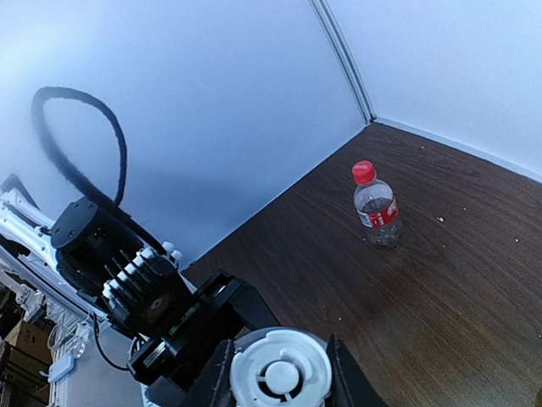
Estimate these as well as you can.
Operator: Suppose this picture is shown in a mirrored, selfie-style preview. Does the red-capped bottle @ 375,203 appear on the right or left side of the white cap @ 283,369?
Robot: left
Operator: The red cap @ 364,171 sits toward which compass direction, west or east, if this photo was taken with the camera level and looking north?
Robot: east
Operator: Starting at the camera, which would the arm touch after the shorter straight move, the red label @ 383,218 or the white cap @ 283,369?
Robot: the white cap
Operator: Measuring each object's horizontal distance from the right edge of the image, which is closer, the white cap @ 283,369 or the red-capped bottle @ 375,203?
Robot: the red-capped bottle
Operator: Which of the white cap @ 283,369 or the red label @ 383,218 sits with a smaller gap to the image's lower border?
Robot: the white cap
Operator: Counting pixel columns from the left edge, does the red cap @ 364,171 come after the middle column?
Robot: yes
